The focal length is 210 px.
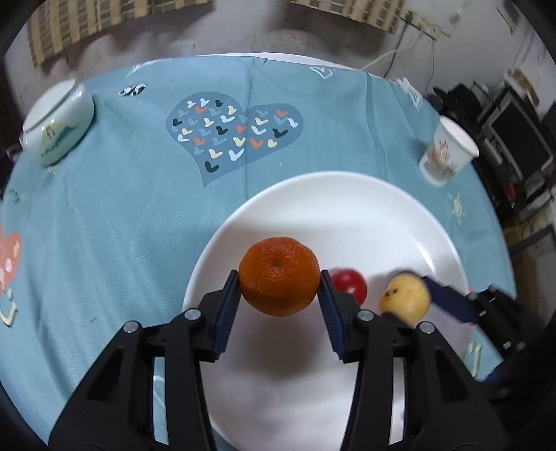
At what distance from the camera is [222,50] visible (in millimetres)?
630

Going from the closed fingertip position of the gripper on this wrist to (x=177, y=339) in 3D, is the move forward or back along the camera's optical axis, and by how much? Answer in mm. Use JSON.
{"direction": "back", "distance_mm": 71}

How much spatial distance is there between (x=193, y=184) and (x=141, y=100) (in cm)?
18.0

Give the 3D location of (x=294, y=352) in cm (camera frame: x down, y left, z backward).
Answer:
(9.7, -1.2, -13.3)

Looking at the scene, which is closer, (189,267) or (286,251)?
(286,251)

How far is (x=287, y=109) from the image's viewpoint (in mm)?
250

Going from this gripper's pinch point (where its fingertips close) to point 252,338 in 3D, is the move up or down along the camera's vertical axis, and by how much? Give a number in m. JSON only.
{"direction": "down", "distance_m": 0.049}

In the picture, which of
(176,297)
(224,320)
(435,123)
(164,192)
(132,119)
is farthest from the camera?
(435,123)

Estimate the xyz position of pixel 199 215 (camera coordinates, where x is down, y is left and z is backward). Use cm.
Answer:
(-0.4, 6.6, -17.2)

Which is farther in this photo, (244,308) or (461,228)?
(461,228)

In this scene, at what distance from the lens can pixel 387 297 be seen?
0.124 m

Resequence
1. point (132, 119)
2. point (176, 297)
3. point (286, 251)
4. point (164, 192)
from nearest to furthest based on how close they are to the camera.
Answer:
point (286, 251), point (176, 297), point (164, 192), point (132, 119)

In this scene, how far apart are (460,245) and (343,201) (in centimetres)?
18.9

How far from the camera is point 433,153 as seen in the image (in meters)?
0.220

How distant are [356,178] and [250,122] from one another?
141 mm

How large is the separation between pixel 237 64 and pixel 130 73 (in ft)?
0.691

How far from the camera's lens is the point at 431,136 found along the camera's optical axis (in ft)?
0.961

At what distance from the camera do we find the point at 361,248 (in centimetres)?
17.5

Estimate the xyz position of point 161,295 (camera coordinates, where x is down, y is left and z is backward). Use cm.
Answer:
(5.7, 8.8, -13.7)

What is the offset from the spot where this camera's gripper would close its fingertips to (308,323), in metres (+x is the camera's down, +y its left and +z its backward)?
(0.042, -0.023, -0.014)

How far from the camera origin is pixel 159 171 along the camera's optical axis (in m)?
0.182

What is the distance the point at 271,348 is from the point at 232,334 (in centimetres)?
2.9

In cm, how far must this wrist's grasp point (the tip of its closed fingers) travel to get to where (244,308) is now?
3.9

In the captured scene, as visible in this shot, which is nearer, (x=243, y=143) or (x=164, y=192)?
(x=164, y=192)

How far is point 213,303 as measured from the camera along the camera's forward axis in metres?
0.087

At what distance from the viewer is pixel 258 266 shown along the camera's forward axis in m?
0.104

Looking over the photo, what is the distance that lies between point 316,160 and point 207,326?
19.5 centimetres
